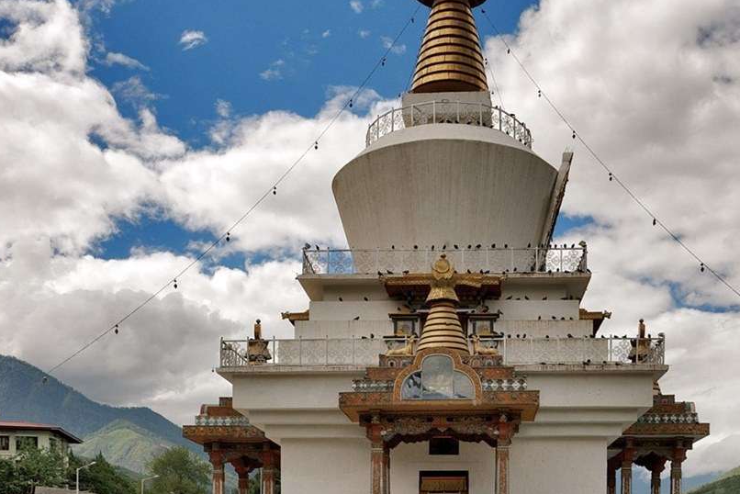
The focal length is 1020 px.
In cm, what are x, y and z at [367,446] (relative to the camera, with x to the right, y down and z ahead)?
(-6, 543, 2780)

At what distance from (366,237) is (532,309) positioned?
5.92m

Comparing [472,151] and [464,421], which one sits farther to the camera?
[472,151]

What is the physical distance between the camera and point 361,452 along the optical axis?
27.8 metres

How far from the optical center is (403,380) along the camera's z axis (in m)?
24.8

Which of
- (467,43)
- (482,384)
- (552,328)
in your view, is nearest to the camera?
(482,384)

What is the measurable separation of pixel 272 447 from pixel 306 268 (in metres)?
5.77

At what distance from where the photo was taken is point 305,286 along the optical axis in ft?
101

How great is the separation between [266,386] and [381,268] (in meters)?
5.72

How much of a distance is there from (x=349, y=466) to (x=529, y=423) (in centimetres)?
501

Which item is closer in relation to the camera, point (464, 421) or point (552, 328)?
point (464, 421)

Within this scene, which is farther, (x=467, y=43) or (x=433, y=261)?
(x=467, y=43)

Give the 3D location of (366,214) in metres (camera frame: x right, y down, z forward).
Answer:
(-0.09, -1.04, 32.71)

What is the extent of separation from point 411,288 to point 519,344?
3.83 metres

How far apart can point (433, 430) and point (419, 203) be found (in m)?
8.83

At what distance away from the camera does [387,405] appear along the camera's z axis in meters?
24.5

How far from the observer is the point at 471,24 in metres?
37.9

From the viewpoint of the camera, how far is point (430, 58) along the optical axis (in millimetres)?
36718

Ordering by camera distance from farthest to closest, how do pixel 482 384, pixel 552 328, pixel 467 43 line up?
pixel 467 43 > pixel 552 328 > pixel 482 384

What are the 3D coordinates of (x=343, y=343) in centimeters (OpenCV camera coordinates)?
(-71, 268, 2827)

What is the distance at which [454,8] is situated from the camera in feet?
123

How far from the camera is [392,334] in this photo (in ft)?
97.9

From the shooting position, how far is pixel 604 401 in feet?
87.2
